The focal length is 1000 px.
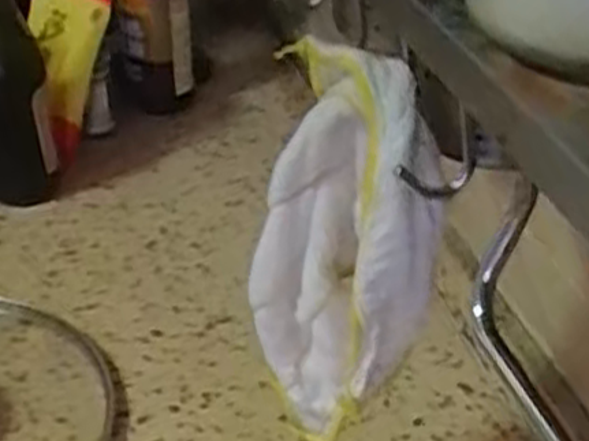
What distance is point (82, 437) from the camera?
2.070 feet

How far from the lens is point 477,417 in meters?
0.64

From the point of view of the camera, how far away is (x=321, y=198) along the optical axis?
0.45 m

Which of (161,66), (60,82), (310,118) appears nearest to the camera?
(310,118)

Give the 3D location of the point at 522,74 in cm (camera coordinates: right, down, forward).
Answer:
(7.3, -4.7, 31.6)

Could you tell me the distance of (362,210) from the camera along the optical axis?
0.42m

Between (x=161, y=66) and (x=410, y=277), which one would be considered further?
(x=161, y=66)

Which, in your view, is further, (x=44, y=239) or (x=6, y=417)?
(x=44, y=239)

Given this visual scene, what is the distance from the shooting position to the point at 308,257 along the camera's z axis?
46.2 cm

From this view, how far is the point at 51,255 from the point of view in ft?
2.58

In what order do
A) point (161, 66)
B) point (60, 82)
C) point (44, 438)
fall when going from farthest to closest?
point (161, 66) → point (60, 82) → point (44, 438)

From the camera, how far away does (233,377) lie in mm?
673

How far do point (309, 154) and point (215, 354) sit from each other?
0.977ft

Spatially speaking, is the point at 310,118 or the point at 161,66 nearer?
the point at 310,118

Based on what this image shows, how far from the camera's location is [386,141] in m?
0.40

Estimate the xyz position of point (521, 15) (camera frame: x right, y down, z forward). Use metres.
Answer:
(0.072, -0.065, 0.312)

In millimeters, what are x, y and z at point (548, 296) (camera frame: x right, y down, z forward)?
(174, 52, 672)

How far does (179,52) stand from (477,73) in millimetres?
684

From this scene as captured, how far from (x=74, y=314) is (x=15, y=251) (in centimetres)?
9.4

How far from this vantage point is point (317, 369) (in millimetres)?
483

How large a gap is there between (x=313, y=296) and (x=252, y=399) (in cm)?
21.8

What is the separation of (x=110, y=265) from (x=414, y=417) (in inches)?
10.78

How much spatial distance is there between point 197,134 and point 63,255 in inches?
8.72
